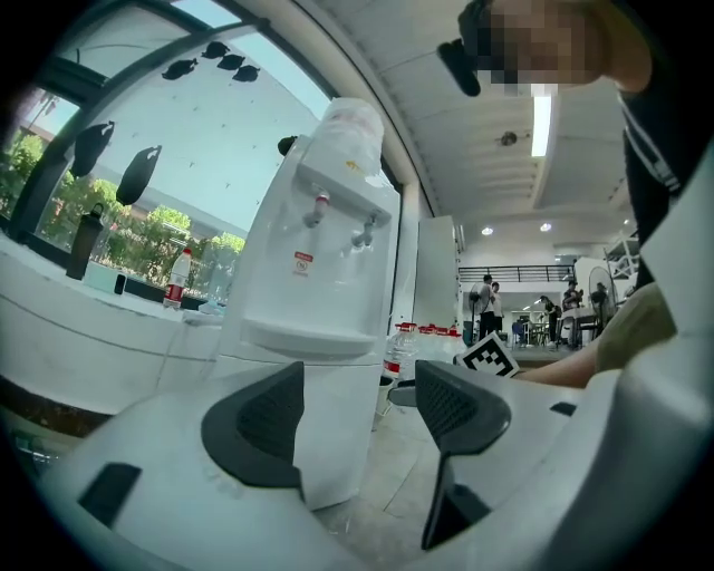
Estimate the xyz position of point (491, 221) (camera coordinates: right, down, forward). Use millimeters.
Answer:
(2529, -1221, 2677)

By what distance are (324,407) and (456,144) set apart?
2919 mm

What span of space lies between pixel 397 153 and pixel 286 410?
254.5 centimetres

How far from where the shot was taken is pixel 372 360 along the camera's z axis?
0.316 meters

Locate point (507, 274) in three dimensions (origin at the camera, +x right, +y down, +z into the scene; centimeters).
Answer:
(565.9, -35.8, 532.3)

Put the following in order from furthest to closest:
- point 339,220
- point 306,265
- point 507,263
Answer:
point 507,263 → point 339,220 → point 306,265

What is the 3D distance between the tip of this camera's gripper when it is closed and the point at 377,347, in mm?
234

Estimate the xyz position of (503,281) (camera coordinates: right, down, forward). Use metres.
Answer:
(5.475, -0.097, 5.332)

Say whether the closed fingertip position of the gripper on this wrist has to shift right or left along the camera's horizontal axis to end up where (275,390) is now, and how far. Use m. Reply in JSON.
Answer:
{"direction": "left", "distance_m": 0.044}

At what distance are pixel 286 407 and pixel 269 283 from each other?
21.9 cm

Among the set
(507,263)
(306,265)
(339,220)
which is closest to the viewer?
(306,265)

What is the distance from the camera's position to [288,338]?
0.221 meters

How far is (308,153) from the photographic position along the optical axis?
0.278 m

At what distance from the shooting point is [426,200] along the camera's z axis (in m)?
2.661

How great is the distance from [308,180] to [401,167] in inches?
93.38

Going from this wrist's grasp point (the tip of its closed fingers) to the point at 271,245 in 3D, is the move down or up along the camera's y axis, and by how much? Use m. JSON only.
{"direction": "up", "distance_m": 0.115}

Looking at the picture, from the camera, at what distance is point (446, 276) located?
5.481 ft

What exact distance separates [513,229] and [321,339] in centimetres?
645.1

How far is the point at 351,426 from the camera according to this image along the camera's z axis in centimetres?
27.2

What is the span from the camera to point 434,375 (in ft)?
0.228

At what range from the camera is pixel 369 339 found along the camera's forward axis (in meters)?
0.311

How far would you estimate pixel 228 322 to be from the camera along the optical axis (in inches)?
7.55

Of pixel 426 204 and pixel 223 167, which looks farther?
pixel 426 204

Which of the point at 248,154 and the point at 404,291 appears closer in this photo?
the point at 248,154

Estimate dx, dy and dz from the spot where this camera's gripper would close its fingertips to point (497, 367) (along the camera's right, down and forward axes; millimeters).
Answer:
(170, 56, 61)

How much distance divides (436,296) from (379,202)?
152.9 cm

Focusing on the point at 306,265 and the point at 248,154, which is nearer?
the point at 306,265
